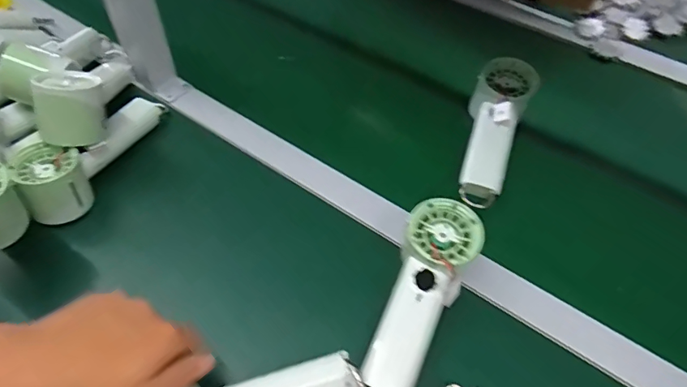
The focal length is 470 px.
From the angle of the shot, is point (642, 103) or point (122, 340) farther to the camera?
point (642, 103)

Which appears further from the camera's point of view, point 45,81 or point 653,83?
point 653,83

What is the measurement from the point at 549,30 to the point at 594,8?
0.258 ft

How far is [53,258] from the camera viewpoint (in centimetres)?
50.2

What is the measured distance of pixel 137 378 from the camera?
0.964 ft

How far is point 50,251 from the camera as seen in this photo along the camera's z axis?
0.498 metres

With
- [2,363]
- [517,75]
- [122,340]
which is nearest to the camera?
[2,363]

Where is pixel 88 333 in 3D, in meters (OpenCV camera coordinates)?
(-0.162, 0.088, 0.285)

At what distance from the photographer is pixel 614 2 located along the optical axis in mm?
720

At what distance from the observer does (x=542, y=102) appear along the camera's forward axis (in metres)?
0.719

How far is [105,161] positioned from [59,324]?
258mm

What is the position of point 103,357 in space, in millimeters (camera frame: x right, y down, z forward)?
(-151, 103, 284)

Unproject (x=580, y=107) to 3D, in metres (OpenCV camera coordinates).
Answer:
(0.338, -0.123, 0.701)

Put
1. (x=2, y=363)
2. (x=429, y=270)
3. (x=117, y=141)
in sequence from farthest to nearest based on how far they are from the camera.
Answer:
(x=117, y=141)
(x=429, y=270)
(x=2, y=363)

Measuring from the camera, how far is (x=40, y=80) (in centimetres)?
44.5

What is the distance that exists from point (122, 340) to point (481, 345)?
0.354 metres

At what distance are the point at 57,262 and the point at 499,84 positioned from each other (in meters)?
0.547

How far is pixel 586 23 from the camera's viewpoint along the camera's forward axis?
2.324ft

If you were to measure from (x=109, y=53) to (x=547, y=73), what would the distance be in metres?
0.617

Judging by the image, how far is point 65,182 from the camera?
43.6 cm

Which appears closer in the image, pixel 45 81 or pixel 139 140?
pixel 45 81

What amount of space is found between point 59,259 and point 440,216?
1.370 feet

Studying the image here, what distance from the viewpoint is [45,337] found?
27.4 centimetres
